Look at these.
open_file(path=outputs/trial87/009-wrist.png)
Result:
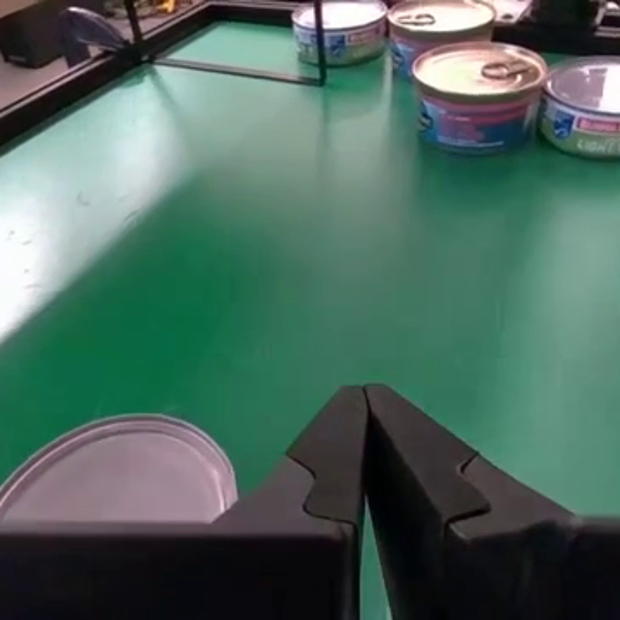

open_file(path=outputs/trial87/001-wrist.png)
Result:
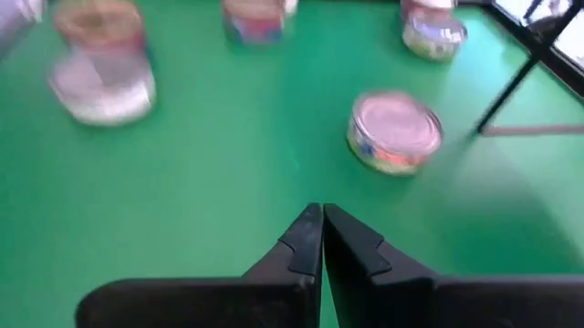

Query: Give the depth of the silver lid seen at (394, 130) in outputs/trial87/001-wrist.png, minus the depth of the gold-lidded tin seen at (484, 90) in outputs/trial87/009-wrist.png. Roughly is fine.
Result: -0.07m
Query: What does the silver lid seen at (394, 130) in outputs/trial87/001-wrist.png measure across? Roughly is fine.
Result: About 0.08m
